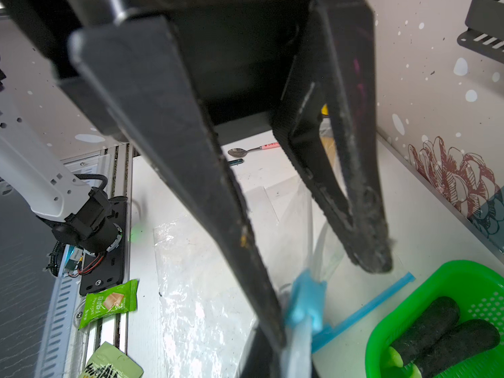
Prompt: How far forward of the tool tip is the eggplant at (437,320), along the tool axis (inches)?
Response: Around 6 inches to go.

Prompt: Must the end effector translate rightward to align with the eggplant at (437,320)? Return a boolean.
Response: True

